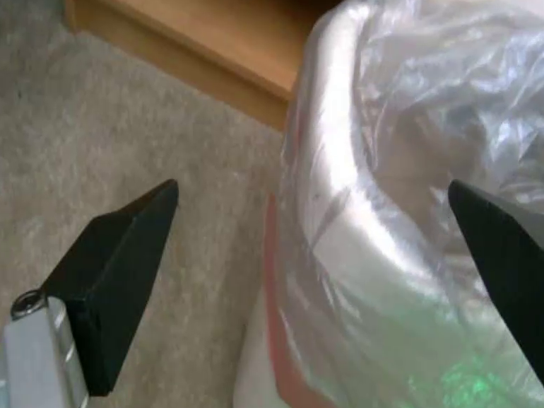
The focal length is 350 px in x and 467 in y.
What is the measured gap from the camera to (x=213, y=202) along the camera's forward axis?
444 mm

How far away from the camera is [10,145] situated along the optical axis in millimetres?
392

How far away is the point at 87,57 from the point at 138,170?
15.7 centimetres

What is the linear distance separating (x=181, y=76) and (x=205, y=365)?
0.307m

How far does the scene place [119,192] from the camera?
0.411 metres

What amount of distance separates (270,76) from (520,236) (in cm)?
42.2

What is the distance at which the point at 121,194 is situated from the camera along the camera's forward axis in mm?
412

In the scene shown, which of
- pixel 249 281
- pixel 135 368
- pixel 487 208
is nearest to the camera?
pixel 487 208

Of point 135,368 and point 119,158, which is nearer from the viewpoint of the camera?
point 135,368

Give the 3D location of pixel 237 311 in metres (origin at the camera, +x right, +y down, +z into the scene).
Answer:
(-0.038, 0.090, 0.396)

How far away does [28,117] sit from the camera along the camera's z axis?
0.414 meters

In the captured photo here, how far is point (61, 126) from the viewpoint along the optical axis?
423mm

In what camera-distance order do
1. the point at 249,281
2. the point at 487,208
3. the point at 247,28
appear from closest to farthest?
the point at 487,208
the point at 249,281
the point at 247,28

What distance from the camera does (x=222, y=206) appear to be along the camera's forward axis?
17.58 inches

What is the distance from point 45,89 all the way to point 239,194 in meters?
0.262

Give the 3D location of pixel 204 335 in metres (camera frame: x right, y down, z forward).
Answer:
(-0.071, 0.104, 0.374)

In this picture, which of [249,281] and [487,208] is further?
[249,281]

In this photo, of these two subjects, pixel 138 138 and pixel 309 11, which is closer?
pixel 138 138

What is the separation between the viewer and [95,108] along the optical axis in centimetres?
44.8

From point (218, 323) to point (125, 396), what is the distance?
0.335 ft

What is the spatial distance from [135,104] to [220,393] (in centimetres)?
30.0

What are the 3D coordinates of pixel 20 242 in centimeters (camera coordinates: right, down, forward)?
(-25.4, 2.9, 35.6)

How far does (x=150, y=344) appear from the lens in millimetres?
355
